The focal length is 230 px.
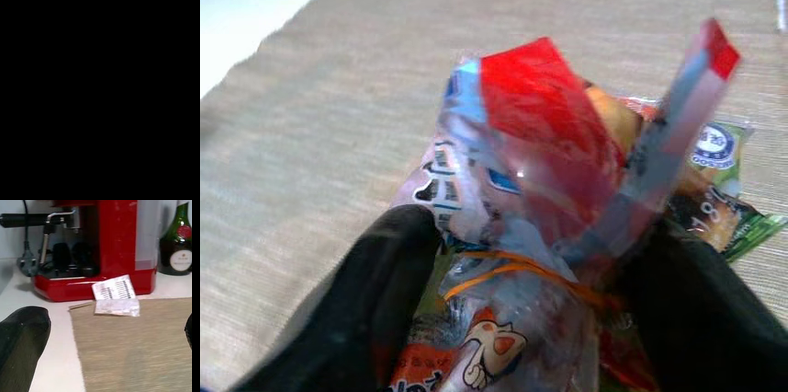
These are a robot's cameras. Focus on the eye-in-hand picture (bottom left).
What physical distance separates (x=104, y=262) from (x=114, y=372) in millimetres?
235

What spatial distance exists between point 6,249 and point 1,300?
0.19 metres

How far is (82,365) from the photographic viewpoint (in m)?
0.25

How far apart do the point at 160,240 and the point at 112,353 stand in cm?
40.4

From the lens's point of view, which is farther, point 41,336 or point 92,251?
point 92,251

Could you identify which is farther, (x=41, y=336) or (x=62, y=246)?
(x=62, y=246)

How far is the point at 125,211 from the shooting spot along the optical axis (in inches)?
15.46

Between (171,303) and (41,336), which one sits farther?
(171,303)

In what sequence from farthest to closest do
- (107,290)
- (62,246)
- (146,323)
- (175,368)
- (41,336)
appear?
(62,246)
(107,290)
(146,323)
(175,368)
(41,336)

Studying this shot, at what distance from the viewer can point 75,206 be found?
1.327 feet

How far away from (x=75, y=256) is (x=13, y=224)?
0.14m

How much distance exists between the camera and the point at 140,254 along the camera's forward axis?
16.92 inches

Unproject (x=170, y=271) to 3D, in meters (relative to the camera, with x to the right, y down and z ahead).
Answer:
(0.191, -0.063, 0.577)

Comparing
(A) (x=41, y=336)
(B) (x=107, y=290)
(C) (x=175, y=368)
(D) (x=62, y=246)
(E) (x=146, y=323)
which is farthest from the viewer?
(D) (x=62, y=246)

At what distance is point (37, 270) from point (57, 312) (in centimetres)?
10.9

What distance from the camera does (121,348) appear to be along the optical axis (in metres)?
0.28

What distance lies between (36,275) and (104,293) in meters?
0.14

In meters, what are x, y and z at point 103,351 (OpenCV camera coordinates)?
(0.009, 0.067, 0.275)

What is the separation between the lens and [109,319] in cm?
35.3

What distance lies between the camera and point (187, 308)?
0.38m

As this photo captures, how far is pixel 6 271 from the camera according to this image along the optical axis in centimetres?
60.6

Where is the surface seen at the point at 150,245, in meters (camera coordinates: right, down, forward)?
(0.104, -0.098, 0.434)

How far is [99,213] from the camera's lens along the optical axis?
0.39 m
